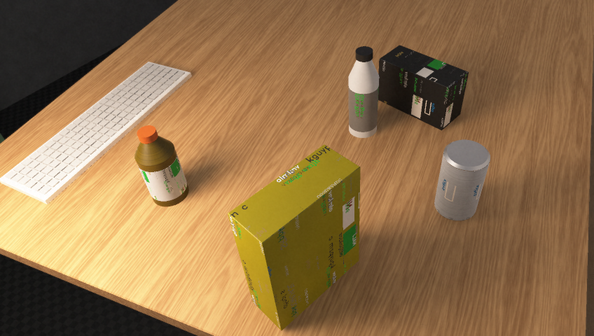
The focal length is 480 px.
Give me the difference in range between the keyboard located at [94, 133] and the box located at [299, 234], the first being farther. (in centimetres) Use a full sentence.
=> Behind the box located at [299, 234], at a greater camera distance, sits the keyboard located at [94, 133], by 41.4 cm.
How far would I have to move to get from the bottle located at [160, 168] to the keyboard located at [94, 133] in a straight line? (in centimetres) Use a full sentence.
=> The distance of the bottle located at [160, 168] from the keyboard located at [94, 133] is about 28.7 cm.
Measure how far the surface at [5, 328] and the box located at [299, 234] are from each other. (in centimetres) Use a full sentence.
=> A straight line from the surface at [5, 328] to the box located at [299, 234] would be 167.7 cm long.
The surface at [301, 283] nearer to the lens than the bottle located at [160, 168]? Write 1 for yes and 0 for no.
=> 1
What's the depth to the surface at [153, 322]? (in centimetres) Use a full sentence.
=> The surface at [153, 322] has a depth from the camera of 172.1 cm.
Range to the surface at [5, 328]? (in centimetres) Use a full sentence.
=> By my estimate, the surface at [5, 328] is 175.2 cm from the camera.
